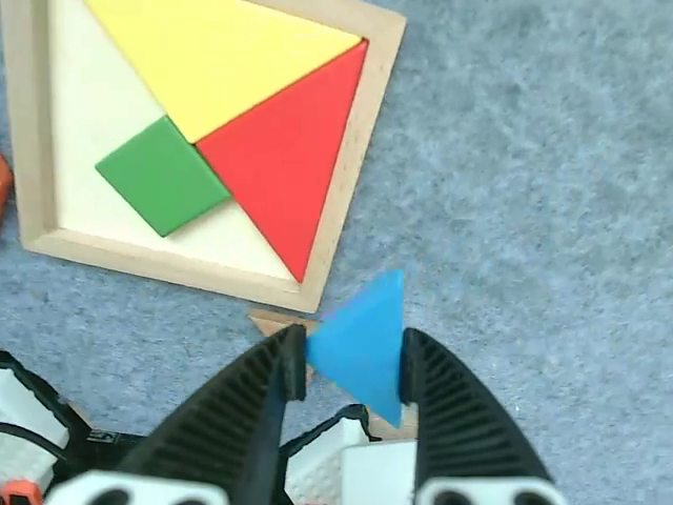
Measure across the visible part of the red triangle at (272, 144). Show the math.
Physical size ~ 4.1 cm
Edge pixels: (218, 129), (335, 162)
Size in the image = sqrt((335 - 218)**2 + (162 - 129)**2) = 122 px
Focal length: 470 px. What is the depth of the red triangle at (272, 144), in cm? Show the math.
Depth = focal length * physical size / size in the image = 470 * 4.1 / 122 = 15.8 cm
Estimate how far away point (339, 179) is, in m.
0.170
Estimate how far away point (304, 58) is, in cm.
14.9
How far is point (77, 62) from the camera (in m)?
0.156
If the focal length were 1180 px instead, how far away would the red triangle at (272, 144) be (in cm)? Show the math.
Depth = focal length * physical size / size in the image = 1180 * 4.1 / 122 = 39.7 cm
